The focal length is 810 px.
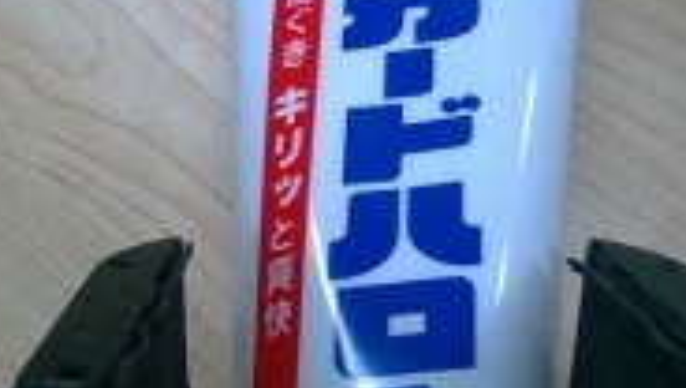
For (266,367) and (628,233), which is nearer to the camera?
(266,367)

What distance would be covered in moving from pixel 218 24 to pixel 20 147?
0.134 ft

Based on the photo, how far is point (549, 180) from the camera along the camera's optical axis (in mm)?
113

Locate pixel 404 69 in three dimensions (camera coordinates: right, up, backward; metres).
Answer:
(0.009, 0.018, -0.119)

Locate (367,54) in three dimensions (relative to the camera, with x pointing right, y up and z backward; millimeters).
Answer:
(3, 20, -120)

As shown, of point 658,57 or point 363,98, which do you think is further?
point 658,57

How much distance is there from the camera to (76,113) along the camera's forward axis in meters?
0.142

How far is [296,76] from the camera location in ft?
0.396

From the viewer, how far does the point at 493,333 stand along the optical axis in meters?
0.105

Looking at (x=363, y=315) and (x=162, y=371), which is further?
(x=363, y=315)

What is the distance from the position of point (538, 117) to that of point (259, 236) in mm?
43

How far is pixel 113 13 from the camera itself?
0.146 metres

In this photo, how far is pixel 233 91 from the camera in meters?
0.129

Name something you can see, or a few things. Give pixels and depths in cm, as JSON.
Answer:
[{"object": "toothpaste tube", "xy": [400, 263], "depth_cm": 10.7}]

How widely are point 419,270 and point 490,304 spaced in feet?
0.033

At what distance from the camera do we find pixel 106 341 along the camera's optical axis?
0.073 m

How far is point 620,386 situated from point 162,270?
51mm

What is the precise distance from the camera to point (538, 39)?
12.2cm
